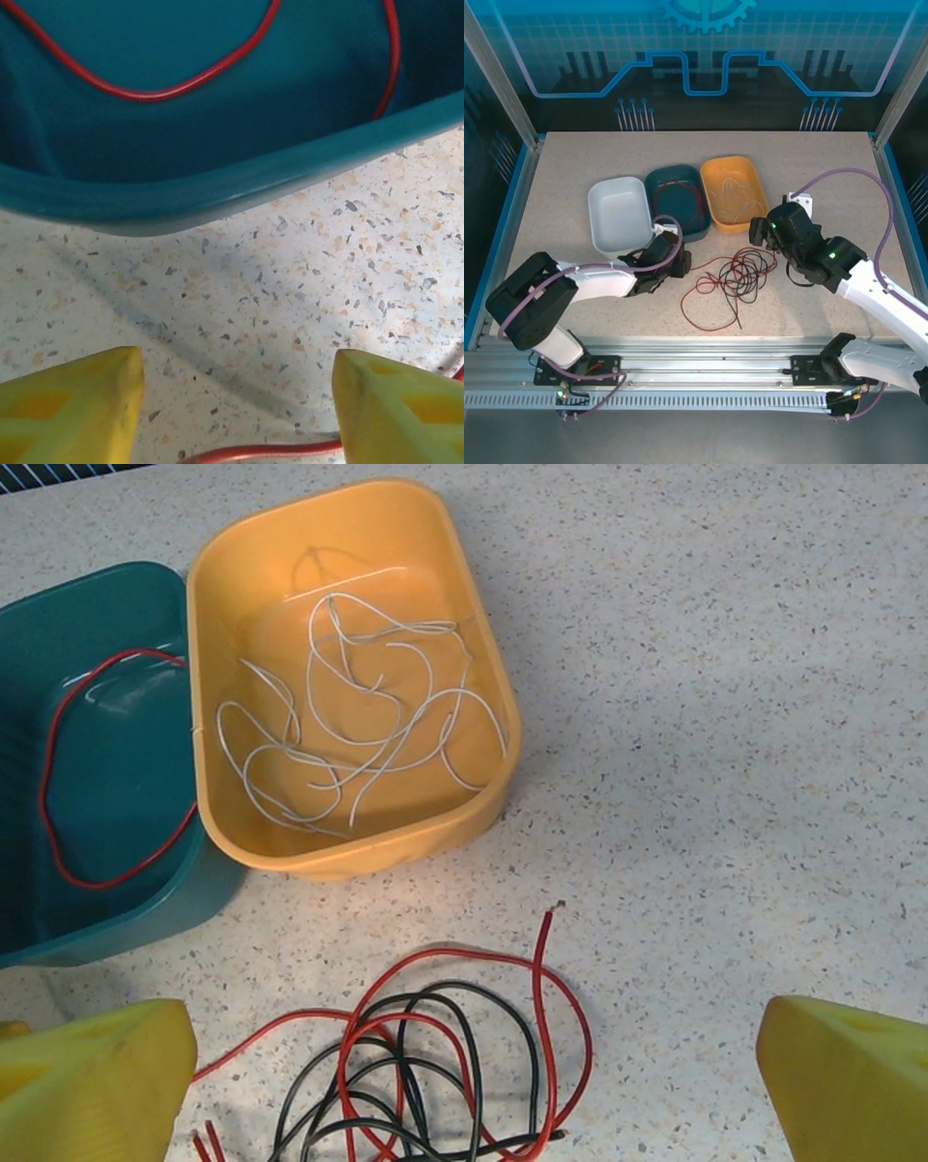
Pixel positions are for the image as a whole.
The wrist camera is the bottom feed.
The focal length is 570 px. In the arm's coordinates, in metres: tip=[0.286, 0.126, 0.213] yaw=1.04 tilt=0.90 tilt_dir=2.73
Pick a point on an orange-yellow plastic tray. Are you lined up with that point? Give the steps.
Orange-yellow plastic tray: pixel (421, 846)
Going straight down, the gripper lands at: (541, 1063)
Gap right in the picture: about -0.051 m
Gap up in the picture: about 0.100 m
Picture right, in the arm's axes = (cos(yaw), sin(yaw)) = (cos(1.04), sin(1.04)) = (0.506, 0.862)
Picture up, in the arm's axes = (-sin(yaw), cos(yaw)) = (-0.862, 0.506)
Move = gap right * picture right + gap up * picture up = -0.051 * (0.506, 0.862) + 0.100 * (-0.862, 0.506) = (-0.112, 0.007) m
New position = tip + move = (0.286, 0.126) + (-0.112, 0.007) = (0.174, 0.133) m
Length of the move = sqrt((-0.112)^2 + 0.007^2) = 0.112 m
Lined up (within 0.02 m)? 0.112 >= 0.02, so no
